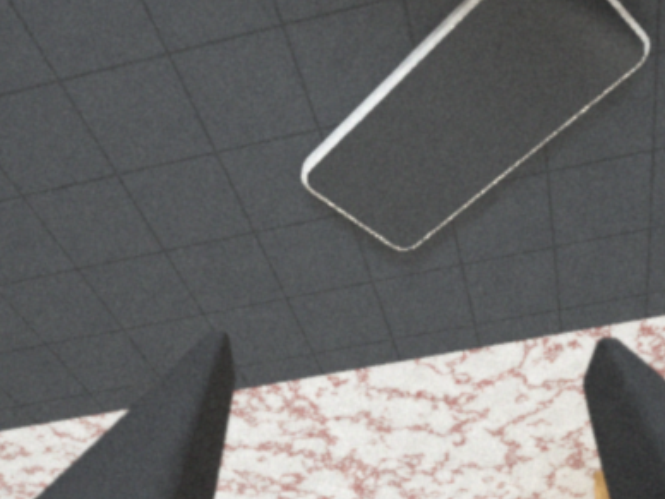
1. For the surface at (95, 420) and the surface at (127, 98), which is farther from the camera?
surface at (95, 420)
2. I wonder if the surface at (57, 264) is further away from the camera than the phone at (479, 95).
Yes
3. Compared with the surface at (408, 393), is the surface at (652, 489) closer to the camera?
Yes
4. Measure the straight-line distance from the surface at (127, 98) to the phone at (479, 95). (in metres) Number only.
0.142
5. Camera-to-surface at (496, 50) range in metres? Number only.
0.225
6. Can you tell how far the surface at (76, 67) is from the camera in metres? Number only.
0.247
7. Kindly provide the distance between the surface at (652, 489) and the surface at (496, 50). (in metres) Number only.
0.172
